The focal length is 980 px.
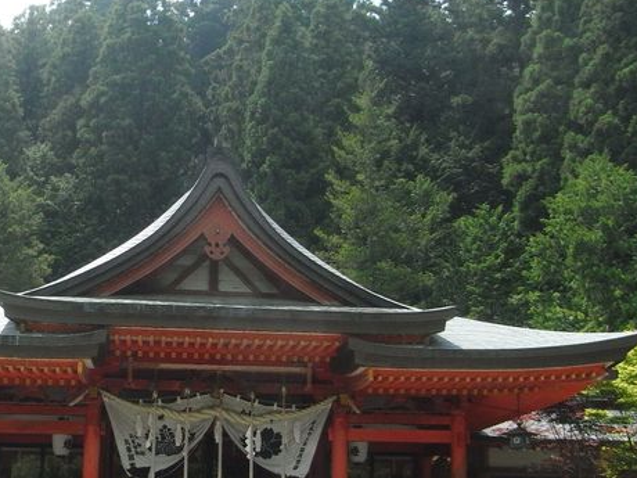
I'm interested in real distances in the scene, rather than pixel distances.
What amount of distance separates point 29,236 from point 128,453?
3168 centimetres

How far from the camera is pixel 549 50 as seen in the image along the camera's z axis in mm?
46373

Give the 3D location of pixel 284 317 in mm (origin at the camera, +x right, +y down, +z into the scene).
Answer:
(-514, 1197, 14834)

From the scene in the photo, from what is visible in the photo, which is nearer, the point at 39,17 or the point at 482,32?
the point at 482,32

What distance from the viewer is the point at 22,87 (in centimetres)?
5945

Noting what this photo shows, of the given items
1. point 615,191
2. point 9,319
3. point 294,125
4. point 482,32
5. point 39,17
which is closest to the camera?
point 9,319

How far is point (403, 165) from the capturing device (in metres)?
48.4

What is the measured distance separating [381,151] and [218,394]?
3061cm

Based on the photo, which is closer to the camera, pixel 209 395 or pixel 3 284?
pixel 209 395

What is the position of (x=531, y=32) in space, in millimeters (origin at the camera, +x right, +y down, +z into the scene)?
(10244, -9979, 49215)

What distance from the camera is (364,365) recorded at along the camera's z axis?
1471 centimetres

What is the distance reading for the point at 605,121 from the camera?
4198 centimetres

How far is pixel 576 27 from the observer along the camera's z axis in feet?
154

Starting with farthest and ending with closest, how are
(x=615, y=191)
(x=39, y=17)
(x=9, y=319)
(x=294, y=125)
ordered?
(x=39, y=17)
(x=294, y=125)
(x=615, y=191)
(x=9, y=319)

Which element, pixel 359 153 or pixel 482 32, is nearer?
pixel 359 153

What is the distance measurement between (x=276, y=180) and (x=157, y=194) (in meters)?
6.51

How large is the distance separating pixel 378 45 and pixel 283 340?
4351cm

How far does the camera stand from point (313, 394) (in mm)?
16595

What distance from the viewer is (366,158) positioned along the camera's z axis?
44245 mm

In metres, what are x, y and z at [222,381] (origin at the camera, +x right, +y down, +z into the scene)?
(-1.63, 2.42, 16.50)

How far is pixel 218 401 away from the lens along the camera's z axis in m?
16.0

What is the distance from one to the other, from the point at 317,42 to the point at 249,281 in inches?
1382

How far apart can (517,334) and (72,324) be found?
7826mm
